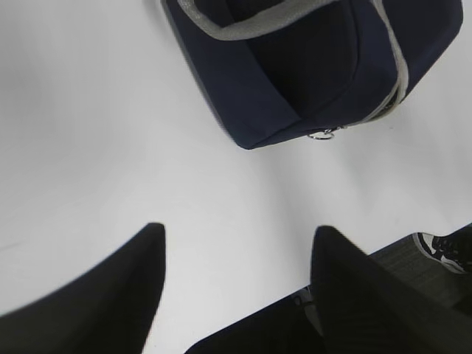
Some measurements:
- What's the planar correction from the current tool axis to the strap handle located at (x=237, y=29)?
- 0.3cm to the left / 7.0cm up.
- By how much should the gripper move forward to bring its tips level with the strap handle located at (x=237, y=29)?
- 17.4cm.
